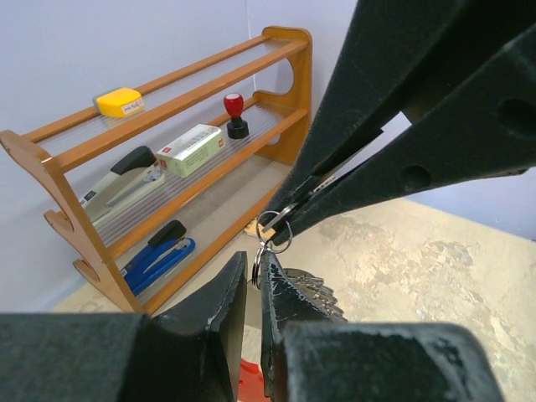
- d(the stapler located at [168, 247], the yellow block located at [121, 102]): 267 millimetres
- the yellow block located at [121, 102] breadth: 56 millimetres
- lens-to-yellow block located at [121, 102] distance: 382 millimetres
